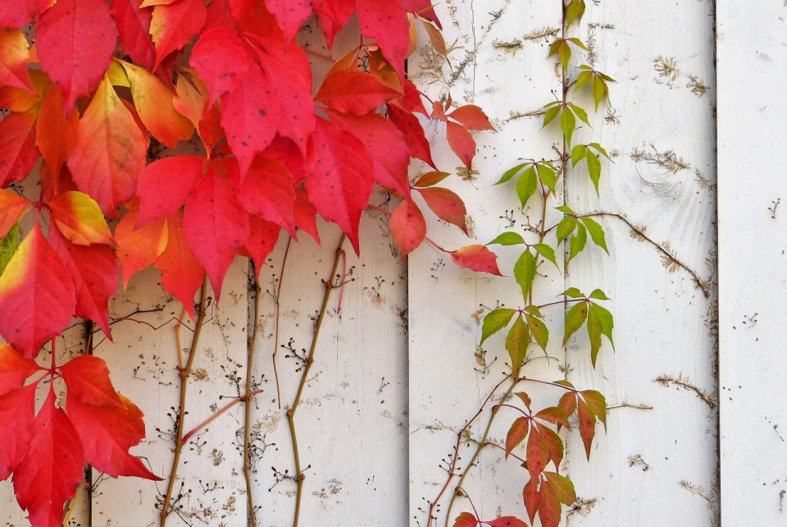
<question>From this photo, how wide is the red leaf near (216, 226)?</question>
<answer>About 3.9 centimeters.</answer>
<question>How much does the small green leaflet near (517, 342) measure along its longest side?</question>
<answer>About 4.6 centimeters.</answer>
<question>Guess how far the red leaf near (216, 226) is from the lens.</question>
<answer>About 48.1 centimeters.</answer>
